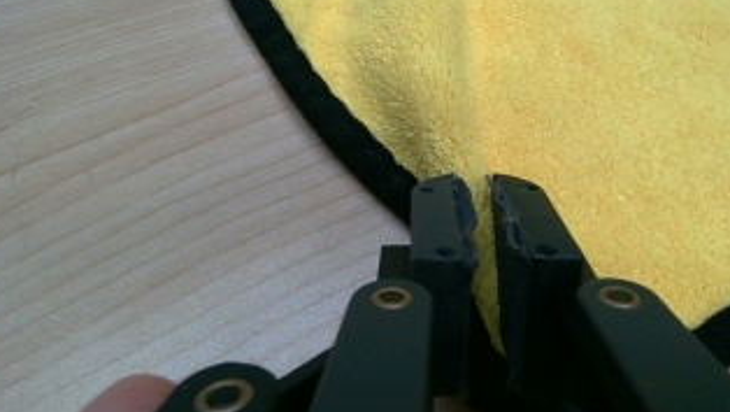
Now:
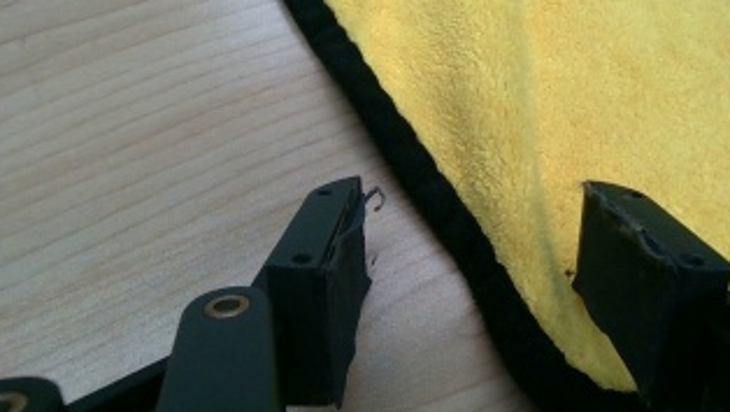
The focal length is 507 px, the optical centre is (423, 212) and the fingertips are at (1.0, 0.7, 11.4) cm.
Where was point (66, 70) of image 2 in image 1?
[57, 209]
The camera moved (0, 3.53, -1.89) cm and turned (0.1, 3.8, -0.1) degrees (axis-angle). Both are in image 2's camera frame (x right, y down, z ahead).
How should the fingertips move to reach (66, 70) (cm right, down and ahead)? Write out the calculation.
Match in image 1: (57, 209)
Lens distortion: small
Corrected for the turn = (57, 209) rotated by (-0.1, -3.8, 0.1) degrees = (3, 209)
Parallax in y = 209 − 70 = 139 px
Pixels from centre = 209 − 212 = -3 px
Depth = (focal length × move down − pixels from centre × move ahead) / parallax = (507 × 3.53 − (-3) × (-1.89)) / 139 = (1789.71 − 5.67) / 139 = 1784.04 / 139 = 12.8 cm
Right of the camera = (x − centre x) × depth / focal length = (66 − 423) × 12.8 / 507 = -9.0 cm
Down from the camera = (y − centre y) × depth / focal length = (70 − 212) × 12.8 / 507 = -3.6 cm
Offset = (right, down, depth) − fingertips = (-9.0, -3.6, 12.8) − (1.0, 0.7, 11.4) = (-10.0, -4.3, 1.4) cm
Between the fingers? no
